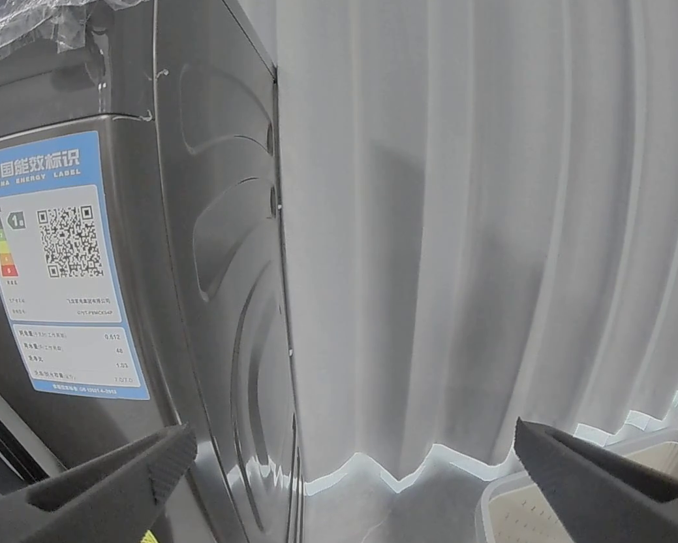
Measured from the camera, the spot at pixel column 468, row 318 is 66.6 cm away.
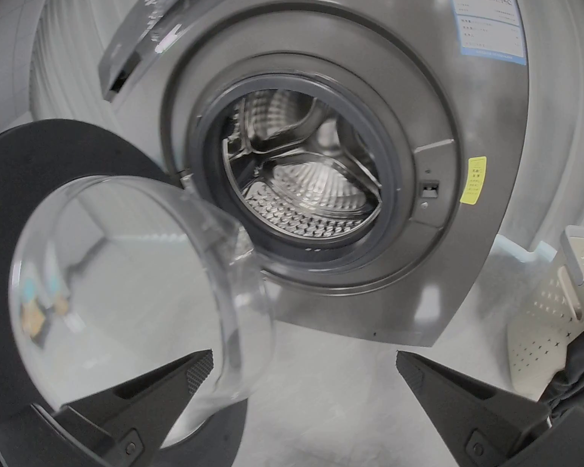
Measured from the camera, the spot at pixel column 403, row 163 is 19.1 cm away.
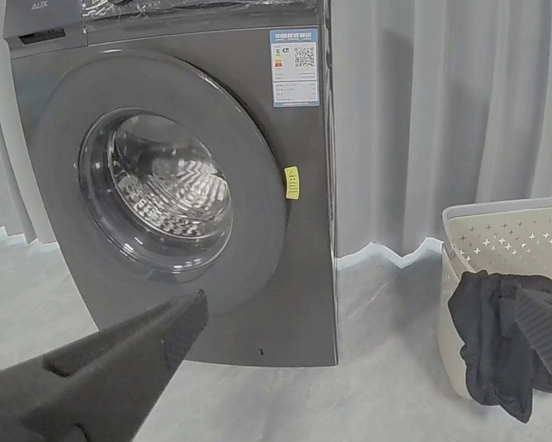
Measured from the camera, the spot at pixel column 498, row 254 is 67.4 cm away.
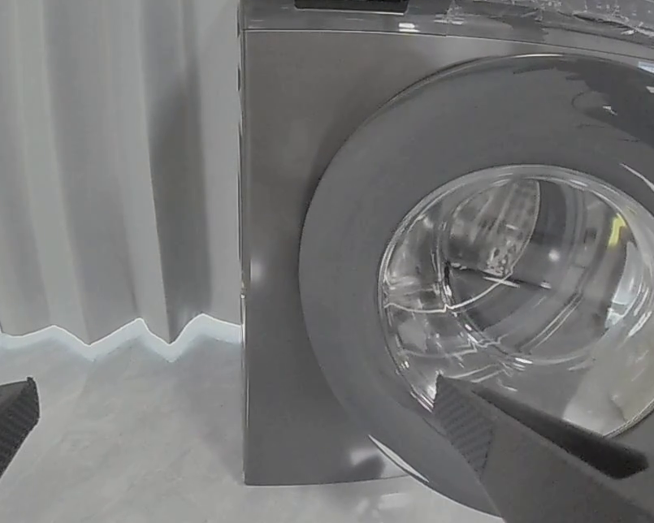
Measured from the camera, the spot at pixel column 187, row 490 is 69.8 cm away.
